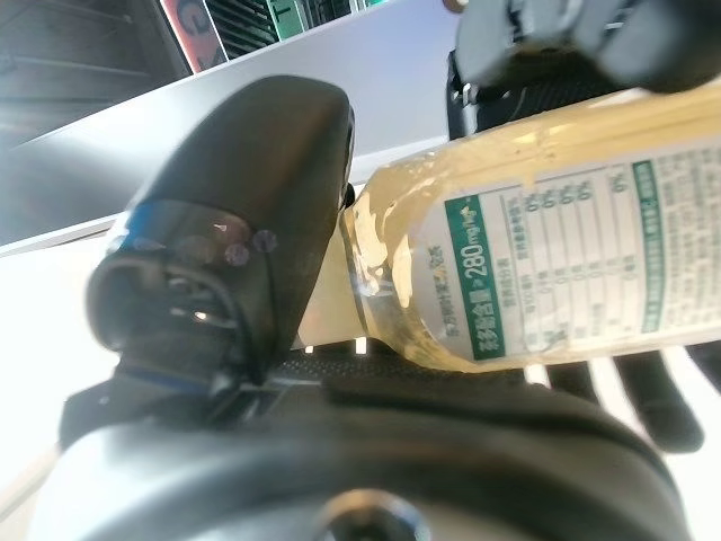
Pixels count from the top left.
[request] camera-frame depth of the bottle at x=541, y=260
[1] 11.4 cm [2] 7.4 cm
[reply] [2]
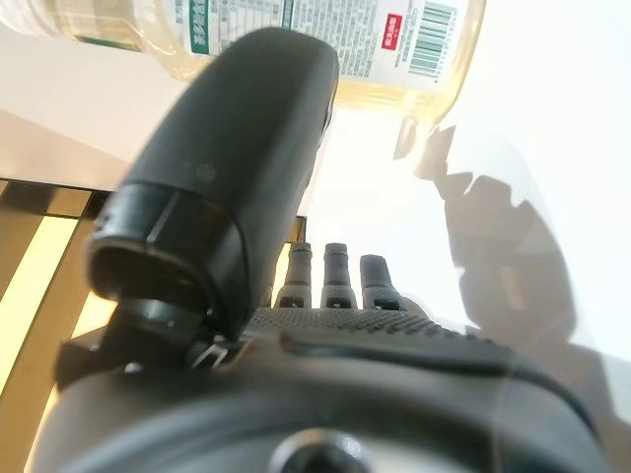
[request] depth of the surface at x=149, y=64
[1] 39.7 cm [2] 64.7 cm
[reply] [1]
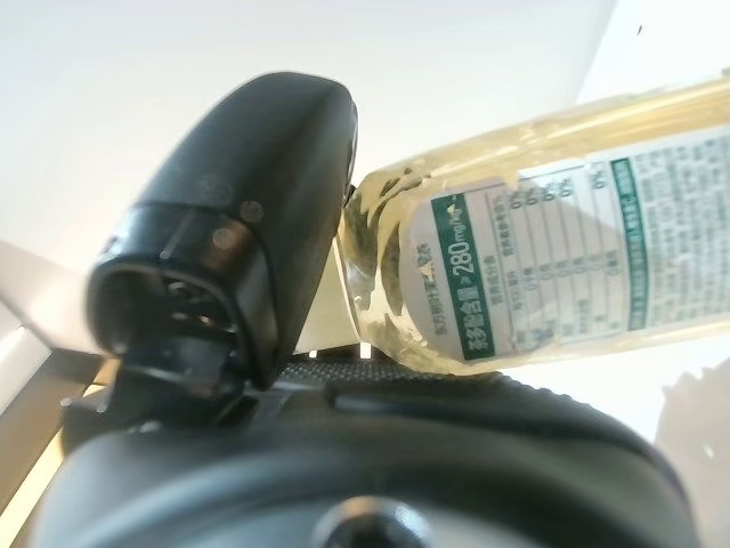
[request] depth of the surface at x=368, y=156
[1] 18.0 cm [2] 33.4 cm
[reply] [2]
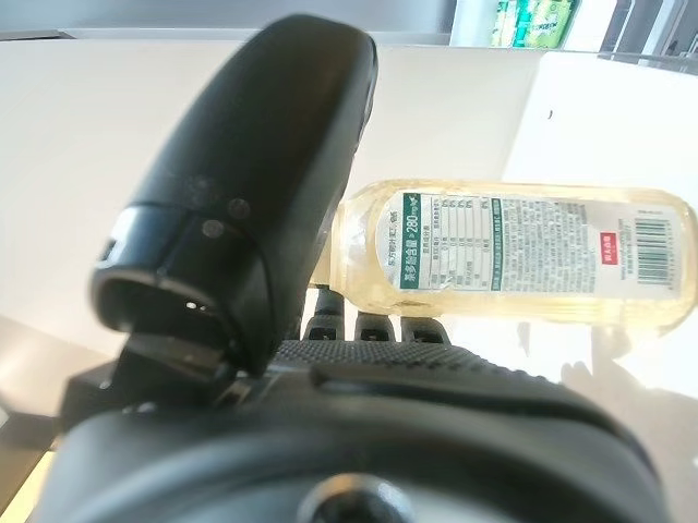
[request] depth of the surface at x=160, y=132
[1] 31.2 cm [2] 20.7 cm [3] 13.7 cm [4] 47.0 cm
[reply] [1]
